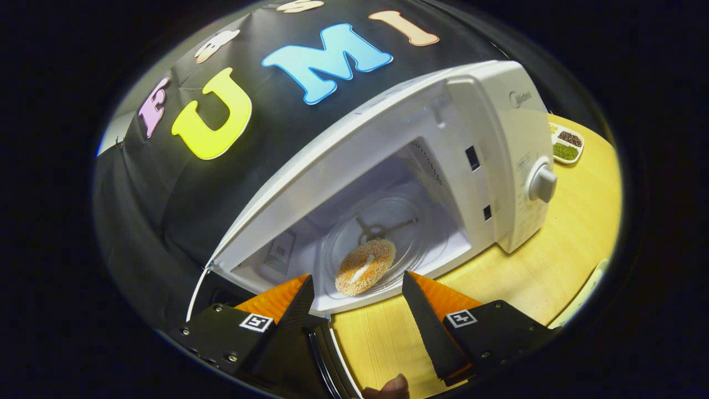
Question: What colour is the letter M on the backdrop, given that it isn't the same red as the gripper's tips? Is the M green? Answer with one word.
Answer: Blue

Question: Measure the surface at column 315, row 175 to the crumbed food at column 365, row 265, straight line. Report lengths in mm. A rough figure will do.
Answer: 160 mm

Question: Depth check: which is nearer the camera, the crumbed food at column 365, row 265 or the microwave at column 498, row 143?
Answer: The microwave

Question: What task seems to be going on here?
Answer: The gripper seems to be putting a piece of food into a microwave or taking it out.

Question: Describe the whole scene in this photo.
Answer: A fisheye view shows a white appliance standing open on a light wooden surface, with a round bread-like item inside near the front. Two gripper jaws with orange and black parts reach in from the bottom edge. Behind it, colourful cut-out letters are attached to a black backdrop, and a small divided dish sits off to the right.

